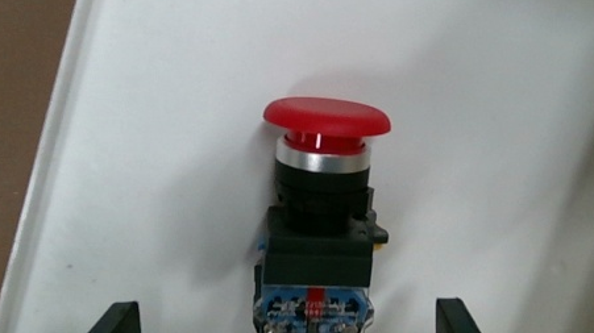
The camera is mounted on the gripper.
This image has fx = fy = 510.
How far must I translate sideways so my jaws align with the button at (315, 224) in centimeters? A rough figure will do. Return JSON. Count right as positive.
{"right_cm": 1}

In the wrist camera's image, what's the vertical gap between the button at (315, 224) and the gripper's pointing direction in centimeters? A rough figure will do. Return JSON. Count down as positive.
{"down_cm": -3}

